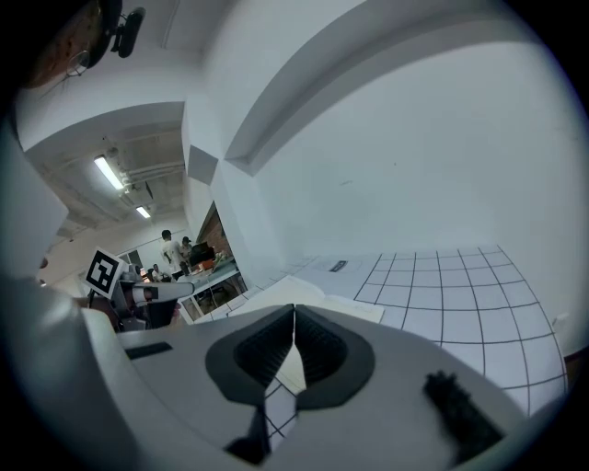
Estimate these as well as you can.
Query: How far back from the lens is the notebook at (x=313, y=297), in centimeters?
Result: 33.2 centimeters
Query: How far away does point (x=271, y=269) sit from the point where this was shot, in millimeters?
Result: 885 millimeters
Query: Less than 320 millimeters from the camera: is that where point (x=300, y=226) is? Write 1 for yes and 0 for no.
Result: 0
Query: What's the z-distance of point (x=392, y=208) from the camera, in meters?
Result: 0.393 meters
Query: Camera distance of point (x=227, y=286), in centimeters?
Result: 277.2 centimeters
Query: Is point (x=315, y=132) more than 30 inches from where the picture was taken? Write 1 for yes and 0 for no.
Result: 0
